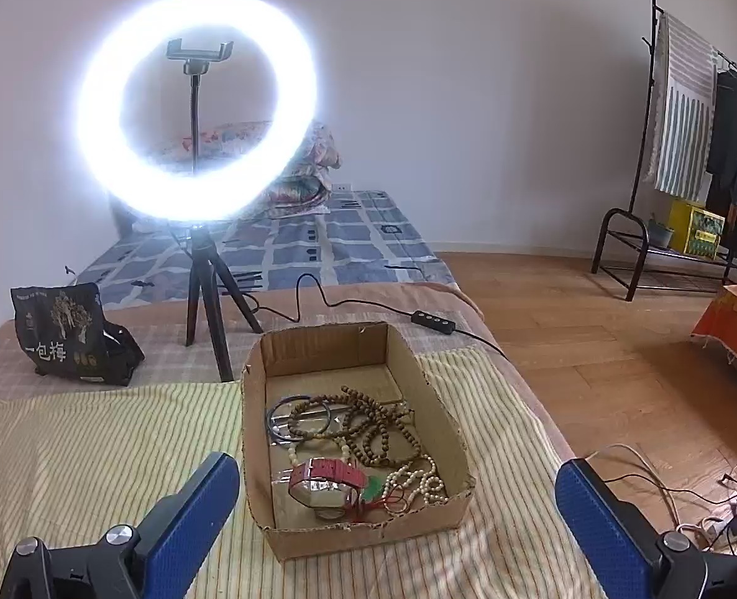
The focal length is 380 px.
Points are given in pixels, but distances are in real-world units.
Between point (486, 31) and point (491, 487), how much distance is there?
182.5 cm

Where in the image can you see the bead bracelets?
(373, 422)

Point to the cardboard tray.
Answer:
(261, 409)

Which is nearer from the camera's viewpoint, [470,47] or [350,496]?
[350,496]

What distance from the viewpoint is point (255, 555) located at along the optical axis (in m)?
0.25

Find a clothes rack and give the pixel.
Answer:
[636,168]

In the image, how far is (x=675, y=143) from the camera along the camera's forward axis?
1276 mm

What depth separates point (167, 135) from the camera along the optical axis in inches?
56.47

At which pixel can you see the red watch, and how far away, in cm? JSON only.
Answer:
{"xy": [329, 474], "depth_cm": 26.2}

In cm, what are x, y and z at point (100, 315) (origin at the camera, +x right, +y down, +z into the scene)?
(-34.3, 0.9, 40.3)

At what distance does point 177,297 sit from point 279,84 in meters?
0.50

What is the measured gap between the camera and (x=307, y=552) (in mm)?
238

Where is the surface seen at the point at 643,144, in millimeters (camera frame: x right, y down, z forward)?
(1223, -757, 1312)

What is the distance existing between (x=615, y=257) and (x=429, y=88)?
1.41m

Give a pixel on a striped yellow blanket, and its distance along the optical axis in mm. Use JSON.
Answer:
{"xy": [81, 471], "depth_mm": 302}

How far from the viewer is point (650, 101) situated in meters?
1.25

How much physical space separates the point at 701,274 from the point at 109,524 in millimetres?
3056

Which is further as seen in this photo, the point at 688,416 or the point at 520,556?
the point at 688,416

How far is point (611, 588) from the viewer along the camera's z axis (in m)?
0.05

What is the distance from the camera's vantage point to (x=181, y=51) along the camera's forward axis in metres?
0.30

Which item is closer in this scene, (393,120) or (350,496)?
(350,496)

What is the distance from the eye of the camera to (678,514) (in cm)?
53.0
